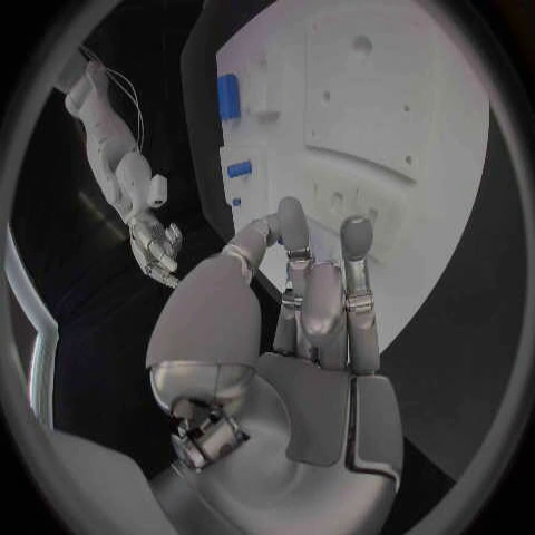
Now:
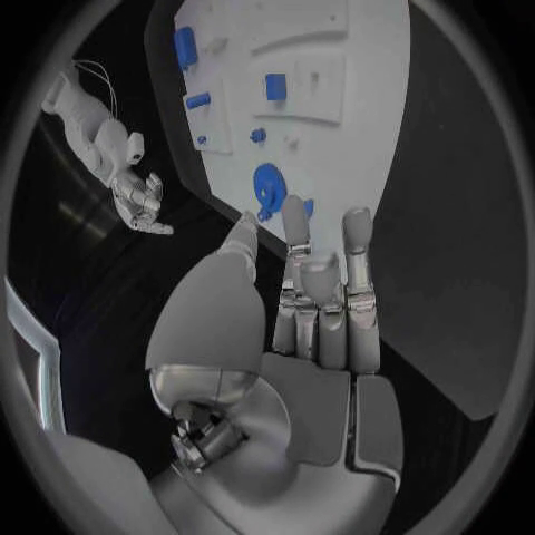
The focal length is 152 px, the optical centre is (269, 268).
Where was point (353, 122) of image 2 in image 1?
[400, 263]
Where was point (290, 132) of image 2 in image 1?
[336, 244]
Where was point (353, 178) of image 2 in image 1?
[387, 307]
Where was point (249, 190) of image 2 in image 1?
[280, 270]
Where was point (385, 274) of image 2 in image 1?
[395, 377]
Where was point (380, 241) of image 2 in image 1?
[397, 355]
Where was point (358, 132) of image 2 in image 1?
[402, 273]
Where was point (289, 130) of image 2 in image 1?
[335, 243]
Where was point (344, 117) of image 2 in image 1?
[393, 256]
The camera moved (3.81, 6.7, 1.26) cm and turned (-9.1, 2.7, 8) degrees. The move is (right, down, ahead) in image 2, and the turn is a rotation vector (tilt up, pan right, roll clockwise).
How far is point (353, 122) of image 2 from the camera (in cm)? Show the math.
In image 1: (400, 263)
Lens distortion: too large to triangulate
Depth ≈ 9.9 cm
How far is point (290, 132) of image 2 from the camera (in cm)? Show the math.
In image 1: (336, 244)
Lens distortion: too large to triangulate
Depth ≈ 14.5 cm
